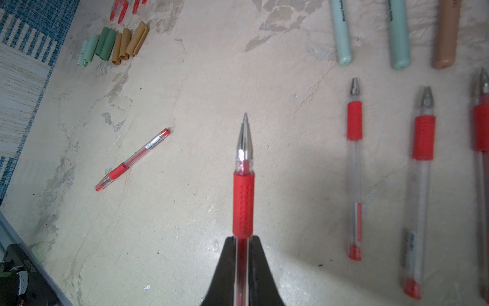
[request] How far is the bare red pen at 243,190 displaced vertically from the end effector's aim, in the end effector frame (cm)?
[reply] Up 3.7 cm.
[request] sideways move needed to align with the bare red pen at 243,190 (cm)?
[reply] Right 0.2 cm.
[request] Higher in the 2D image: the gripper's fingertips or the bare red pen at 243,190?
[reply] The bare red pen at 243,190.
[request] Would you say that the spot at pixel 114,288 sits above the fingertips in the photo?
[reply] No.
